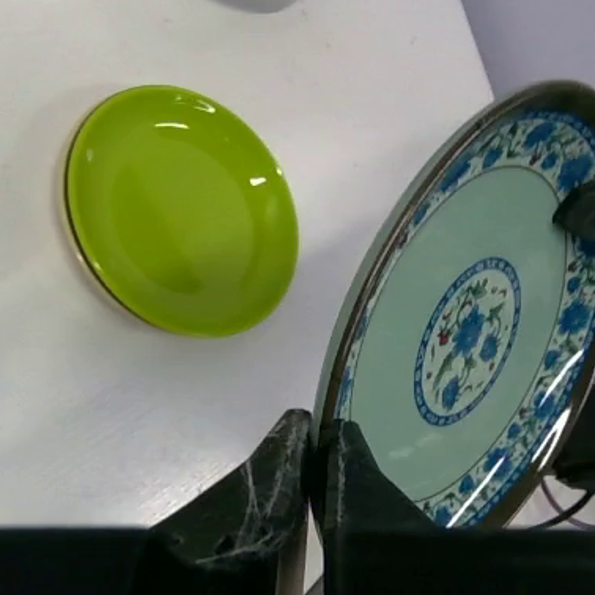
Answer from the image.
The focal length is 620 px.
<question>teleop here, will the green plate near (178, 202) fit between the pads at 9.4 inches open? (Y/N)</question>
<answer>Y</answer>
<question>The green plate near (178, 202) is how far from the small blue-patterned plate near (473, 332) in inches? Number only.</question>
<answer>9.6</answer>
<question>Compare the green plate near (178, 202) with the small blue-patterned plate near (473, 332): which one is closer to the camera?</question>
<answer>small blue-patterned plate</answer>
